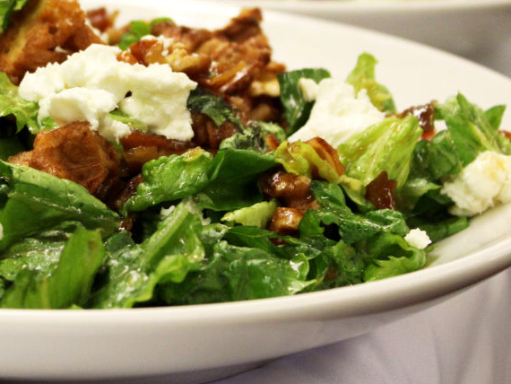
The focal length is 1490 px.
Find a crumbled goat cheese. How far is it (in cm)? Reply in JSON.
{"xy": [112, 91], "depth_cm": 36.0}
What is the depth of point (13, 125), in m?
0.373
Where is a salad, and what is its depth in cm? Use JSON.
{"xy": [30, 157], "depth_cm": 35.3}
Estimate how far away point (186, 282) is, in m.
0.328
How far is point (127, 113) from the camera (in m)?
0.363
